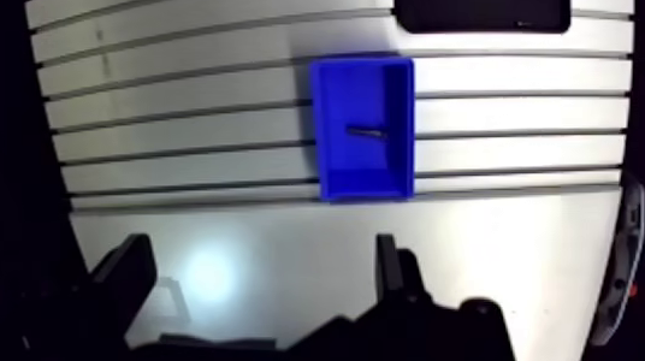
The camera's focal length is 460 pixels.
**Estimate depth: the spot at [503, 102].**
20 inches.

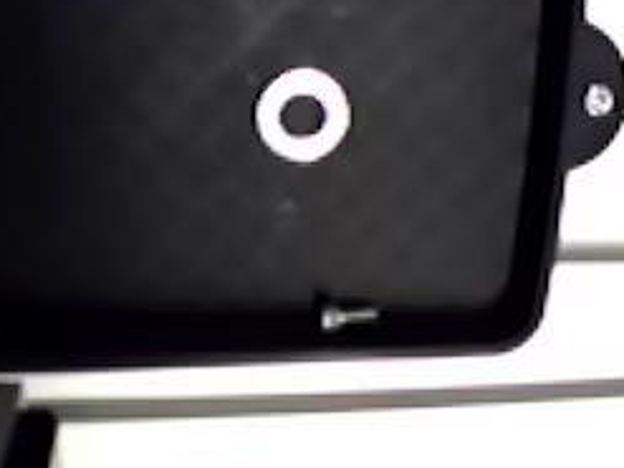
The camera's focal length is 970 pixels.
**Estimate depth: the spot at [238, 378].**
11 inches.

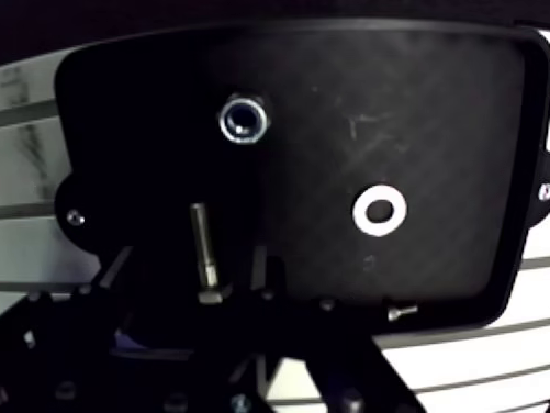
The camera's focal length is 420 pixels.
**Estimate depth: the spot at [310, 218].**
7 inches.

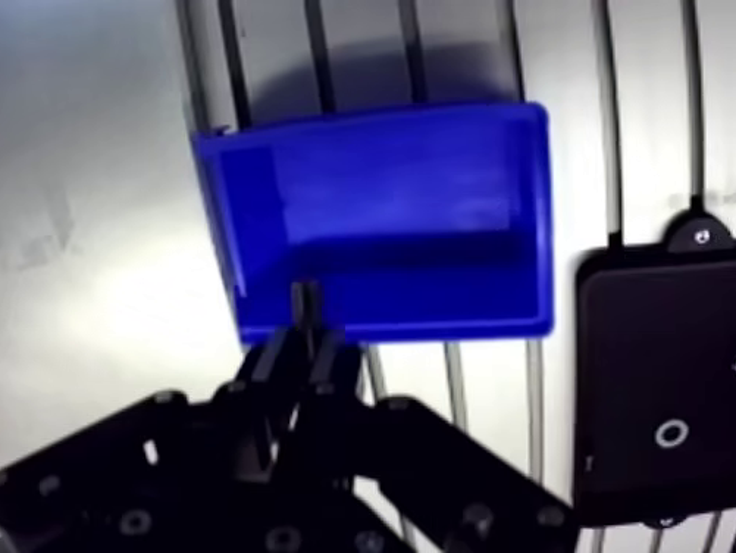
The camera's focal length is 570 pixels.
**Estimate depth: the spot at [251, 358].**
6 inches.

